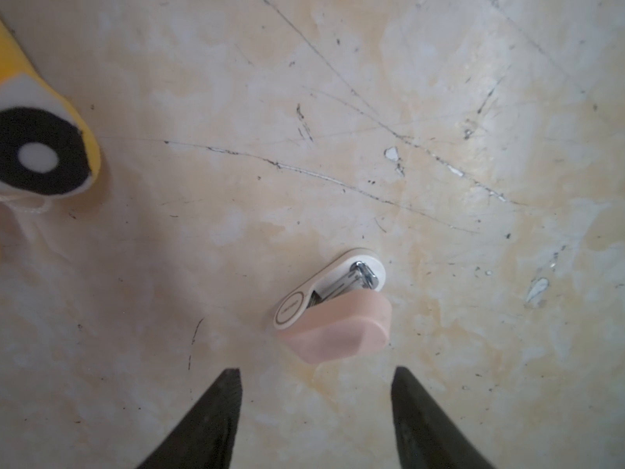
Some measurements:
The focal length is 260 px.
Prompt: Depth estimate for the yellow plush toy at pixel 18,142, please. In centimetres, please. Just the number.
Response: 9.0

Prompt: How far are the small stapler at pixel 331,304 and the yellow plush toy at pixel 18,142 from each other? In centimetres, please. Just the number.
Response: 13.0

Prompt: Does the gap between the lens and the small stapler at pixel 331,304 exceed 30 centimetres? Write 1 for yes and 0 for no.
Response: 0

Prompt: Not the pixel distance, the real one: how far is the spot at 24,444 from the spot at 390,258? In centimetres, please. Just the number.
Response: 34.6

